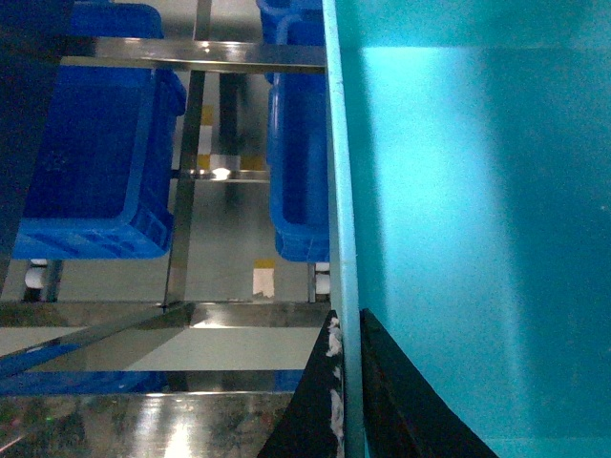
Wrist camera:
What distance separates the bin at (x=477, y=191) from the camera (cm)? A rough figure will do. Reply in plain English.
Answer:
The estimated depth of the bin at (x=477, y=191) from the camera is 20 cm.
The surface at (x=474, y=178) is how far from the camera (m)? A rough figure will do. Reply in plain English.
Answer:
From the lens, the surface at (x=474, y=178) is about 0.20 m away.
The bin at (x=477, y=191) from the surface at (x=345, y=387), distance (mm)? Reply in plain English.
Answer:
The surface at (x=345, y=387) lies at a distance from the bin at (x=477, y=191) of about 156 mm.
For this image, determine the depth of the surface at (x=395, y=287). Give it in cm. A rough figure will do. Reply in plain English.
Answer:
The surface at (x=395, y=287) lies at roughly 19 cm from the camera.
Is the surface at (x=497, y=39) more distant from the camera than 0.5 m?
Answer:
No
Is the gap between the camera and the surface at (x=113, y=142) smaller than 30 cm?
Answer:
No
